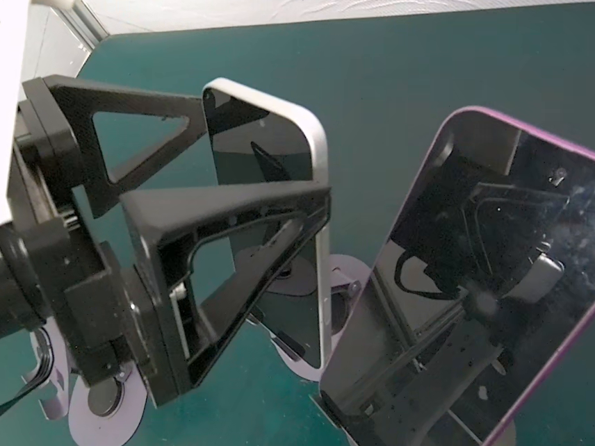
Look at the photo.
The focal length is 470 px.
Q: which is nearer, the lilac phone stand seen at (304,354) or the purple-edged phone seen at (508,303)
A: the purple-edged phone
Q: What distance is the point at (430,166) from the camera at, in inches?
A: approximately 7.8 in
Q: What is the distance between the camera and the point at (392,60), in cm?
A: approximately 43.9 cm
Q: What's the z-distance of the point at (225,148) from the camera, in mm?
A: approximately 222 mm
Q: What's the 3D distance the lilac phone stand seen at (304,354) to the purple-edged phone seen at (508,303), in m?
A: approximately 0.117 m
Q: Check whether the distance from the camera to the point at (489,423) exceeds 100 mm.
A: yes
